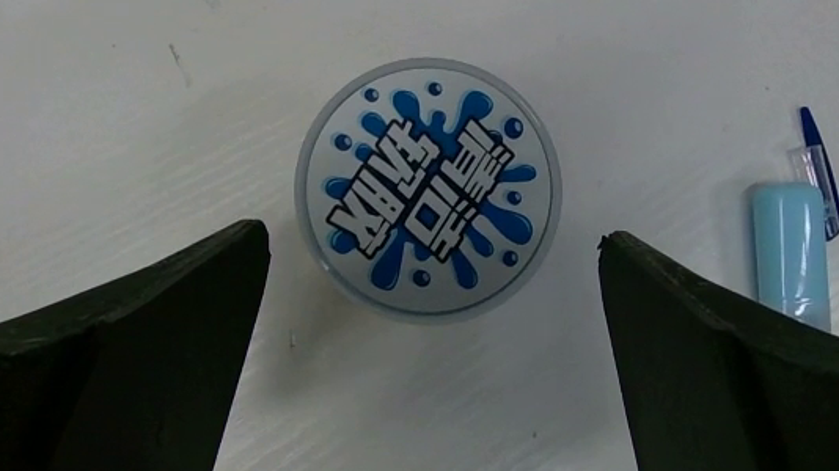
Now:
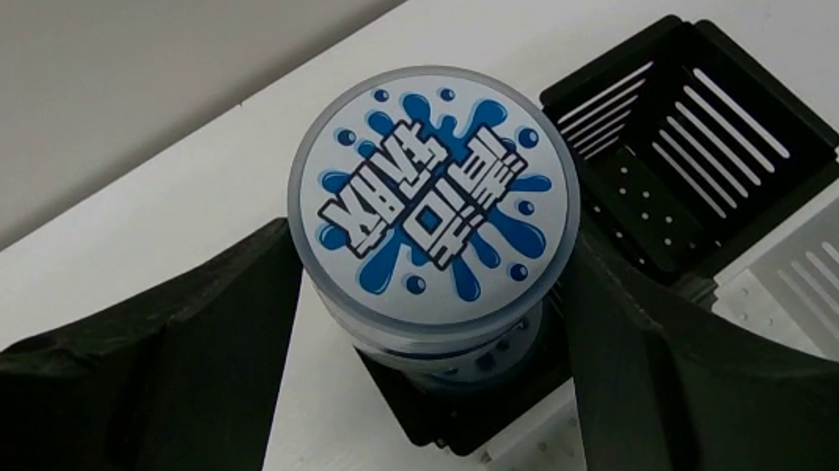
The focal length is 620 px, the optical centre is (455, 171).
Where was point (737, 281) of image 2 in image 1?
out of view
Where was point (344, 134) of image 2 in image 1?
moved
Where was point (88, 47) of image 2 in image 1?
out of view
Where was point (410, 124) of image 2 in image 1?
moved
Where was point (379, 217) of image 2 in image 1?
moved
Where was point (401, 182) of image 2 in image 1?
moved
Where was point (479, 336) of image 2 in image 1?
moved
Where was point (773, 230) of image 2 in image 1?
out of view
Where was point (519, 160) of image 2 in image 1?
moved
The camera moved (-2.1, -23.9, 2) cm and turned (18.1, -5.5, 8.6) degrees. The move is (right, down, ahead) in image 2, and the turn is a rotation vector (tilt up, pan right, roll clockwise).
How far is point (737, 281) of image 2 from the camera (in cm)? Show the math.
Match in image 1: out of view, so can't triangulate
Estimated depth ≈ 30.0 cm
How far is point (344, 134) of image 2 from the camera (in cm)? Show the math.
Match in image 1: it moved, so can't triangulate
Estimated depth ≈ 13.7 cm
